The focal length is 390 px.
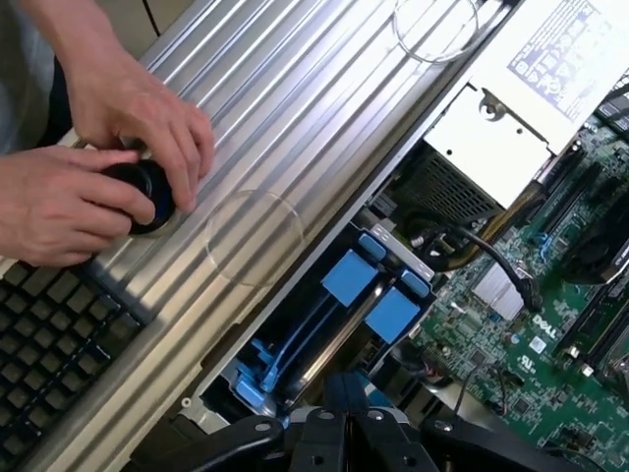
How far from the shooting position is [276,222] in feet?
1.254

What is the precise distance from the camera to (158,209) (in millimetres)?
340

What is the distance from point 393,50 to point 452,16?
0.252ft

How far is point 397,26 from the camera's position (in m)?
0.404

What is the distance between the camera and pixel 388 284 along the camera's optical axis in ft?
0.741

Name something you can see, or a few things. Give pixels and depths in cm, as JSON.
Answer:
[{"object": "disk", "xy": [329, 350], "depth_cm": 22.1}, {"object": "black keyboard", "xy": [49, 344], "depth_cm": 32.8}, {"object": "ribbed silver panel", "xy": [324, 108], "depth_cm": 39.4}, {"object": "small black knob", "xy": [147, 192], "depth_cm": 32.4}]

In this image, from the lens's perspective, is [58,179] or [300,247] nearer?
[58,179]

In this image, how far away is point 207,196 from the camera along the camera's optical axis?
15.02 inches

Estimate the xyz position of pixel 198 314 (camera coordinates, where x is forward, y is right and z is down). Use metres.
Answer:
(0.372, -0.111, 0.071)

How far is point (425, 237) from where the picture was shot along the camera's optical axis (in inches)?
14.53

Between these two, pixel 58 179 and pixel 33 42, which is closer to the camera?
pixel 58 179

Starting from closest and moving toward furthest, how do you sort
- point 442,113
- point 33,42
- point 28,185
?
point 442,113
point 28,185
point 33,42

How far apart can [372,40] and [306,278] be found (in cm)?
28.9

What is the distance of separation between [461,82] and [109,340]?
0.342 m

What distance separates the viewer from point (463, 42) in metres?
0.407

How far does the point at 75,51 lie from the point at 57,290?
0.647 feet

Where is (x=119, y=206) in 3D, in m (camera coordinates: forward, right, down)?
(0.297, -0.150, -0.027)

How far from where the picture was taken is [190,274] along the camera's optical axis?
14.75 inches
